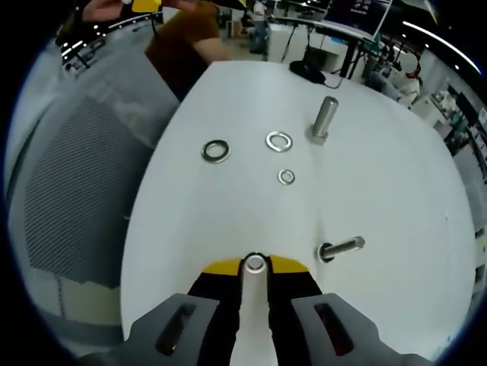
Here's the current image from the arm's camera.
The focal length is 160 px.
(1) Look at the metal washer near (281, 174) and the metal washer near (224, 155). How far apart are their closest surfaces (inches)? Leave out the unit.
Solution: 2.5
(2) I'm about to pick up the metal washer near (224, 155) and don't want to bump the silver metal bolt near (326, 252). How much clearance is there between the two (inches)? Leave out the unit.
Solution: 5.5
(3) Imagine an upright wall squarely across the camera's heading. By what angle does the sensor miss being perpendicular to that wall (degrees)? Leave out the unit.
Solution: 30
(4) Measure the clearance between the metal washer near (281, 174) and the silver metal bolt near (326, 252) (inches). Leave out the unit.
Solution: 2.9
